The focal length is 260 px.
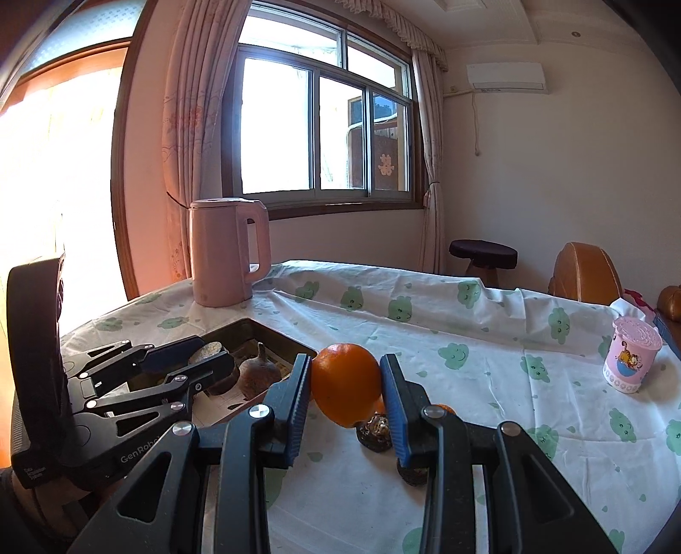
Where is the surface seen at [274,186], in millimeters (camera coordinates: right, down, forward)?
(-394, -611, 1368)

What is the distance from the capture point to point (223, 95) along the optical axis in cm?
88.8

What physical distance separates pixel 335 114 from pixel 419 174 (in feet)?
3.302

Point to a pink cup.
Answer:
(632, 360)

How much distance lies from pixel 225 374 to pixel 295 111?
5.358 ft

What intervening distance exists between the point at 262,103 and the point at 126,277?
3.764 feet

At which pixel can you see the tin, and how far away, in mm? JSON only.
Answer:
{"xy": [256, 330], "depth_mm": 353}

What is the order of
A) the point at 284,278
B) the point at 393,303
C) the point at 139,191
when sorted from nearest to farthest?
the point at 393,303, the point at 284,278, the point at 139,191

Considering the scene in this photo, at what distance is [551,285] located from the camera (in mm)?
1596

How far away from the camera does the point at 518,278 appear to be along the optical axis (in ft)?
6.624

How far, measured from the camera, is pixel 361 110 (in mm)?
1633

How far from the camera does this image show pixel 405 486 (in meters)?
0.163

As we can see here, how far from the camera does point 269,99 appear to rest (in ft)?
3.773

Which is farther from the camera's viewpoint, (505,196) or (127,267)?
(505,196)

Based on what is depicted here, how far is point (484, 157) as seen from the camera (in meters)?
1.943

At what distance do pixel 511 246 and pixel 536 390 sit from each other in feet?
7.410

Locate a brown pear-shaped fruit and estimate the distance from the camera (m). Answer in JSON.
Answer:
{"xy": [260, 375], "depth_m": 0.247}

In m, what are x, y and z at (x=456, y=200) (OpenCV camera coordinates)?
(1.106, -0.910, 2.262)

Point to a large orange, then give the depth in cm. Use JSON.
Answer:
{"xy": [346, 384], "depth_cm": 10.6}

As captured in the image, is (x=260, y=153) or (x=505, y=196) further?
(x=505, y=196)

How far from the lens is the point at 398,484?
0.167 meters
